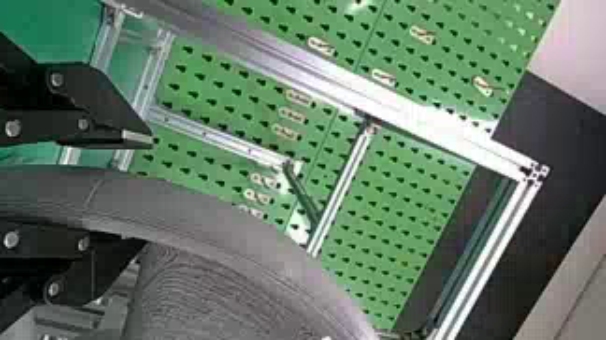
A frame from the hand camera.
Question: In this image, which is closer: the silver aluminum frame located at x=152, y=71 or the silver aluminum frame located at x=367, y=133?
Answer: The silver aluminum frame located at x=367, y=133.

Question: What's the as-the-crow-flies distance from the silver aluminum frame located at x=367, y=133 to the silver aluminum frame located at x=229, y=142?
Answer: 0.491 m.

